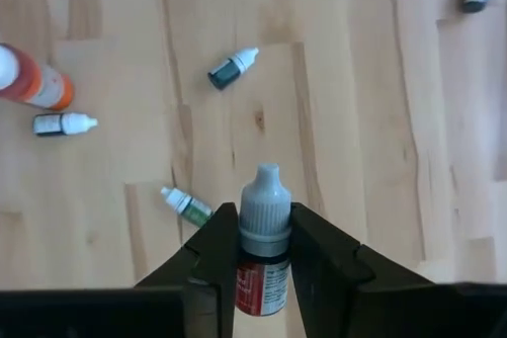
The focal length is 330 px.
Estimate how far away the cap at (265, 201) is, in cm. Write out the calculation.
Actual size: about 2.2 cm
Endpoints: (264, 242), (266, 164)
Size in pixels = sqrt((266 - 264)^2 + (242 - 164)^2) = 78 px
Distance = focal length * actual size / size in pixels = 330 * 2.2 / 78 = 9.3 cm
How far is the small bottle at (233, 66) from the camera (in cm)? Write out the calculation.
Actual size: about 5.0 cm
Endpoints: (212, 83), (257, 48)
Size in pixels = sqrt((257 - 212)^2 + (83 - 48)^2) = 57 px
Distance = focal length * actual size / size in pixels = 330 * 5.0 / 57 = 28.9 cm
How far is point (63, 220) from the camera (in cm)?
28.7
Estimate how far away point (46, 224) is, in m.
0.29
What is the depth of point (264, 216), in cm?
9.3
